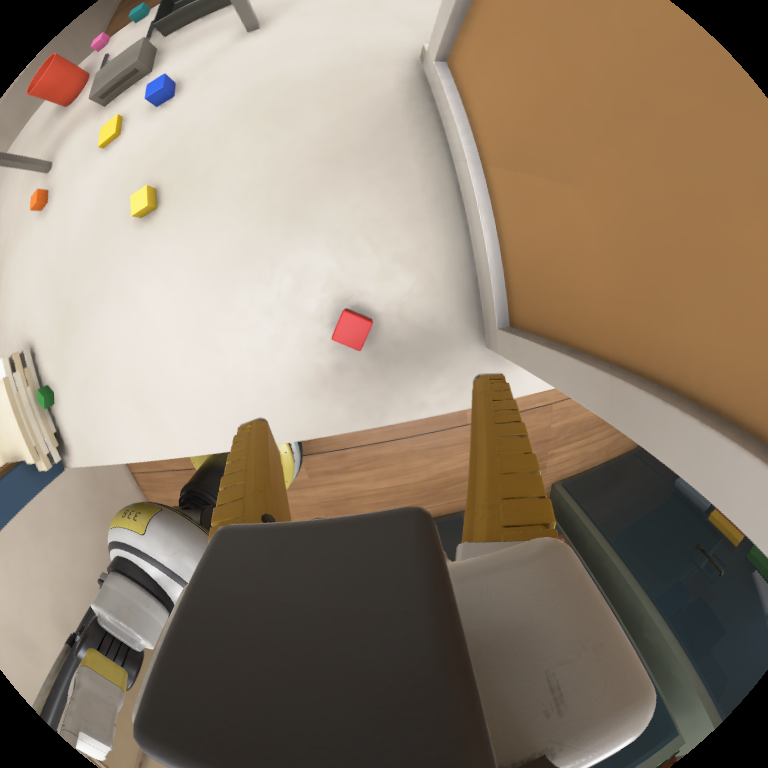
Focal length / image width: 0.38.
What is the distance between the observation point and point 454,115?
0.664 feet

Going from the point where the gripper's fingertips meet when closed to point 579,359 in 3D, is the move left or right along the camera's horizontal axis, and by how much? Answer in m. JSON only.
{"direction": "right", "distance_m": 0.133}

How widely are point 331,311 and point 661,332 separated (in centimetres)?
30.2

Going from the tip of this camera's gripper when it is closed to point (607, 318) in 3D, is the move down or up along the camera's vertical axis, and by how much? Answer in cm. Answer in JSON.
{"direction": "up", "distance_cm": 5.9}

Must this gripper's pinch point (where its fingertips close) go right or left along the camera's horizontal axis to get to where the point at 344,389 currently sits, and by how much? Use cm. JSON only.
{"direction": "left", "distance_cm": 4.0}

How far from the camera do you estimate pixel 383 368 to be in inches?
13.40

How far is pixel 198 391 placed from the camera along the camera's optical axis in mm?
337

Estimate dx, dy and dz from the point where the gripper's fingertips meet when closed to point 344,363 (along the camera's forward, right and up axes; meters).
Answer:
(0.168, -0.039, 0.044)

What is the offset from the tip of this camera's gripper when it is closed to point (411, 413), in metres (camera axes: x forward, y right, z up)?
(0.193, 0.042, -0.017)

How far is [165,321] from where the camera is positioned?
30.3 centimetres

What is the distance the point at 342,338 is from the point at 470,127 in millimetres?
272

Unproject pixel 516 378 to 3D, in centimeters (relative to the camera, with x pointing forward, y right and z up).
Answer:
(35.3, 17.5, 0.7)

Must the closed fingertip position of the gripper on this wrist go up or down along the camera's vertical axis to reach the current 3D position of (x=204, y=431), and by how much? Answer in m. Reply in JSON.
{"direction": "down", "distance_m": 0.048}

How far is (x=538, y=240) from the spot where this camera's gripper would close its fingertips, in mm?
185

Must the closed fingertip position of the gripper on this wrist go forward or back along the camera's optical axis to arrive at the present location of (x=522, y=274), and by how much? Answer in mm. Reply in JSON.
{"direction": "forward", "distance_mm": 57}

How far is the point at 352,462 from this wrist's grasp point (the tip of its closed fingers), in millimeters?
1141

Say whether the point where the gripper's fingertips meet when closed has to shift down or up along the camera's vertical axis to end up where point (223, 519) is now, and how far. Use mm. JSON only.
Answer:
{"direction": "down", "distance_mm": 24}

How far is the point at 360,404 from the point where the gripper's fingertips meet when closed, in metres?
0.187

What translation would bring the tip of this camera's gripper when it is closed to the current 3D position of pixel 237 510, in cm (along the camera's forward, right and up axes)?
(-8.7, -4.2, -2.2)

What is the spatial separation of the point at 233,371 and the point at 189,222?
0.206 meters
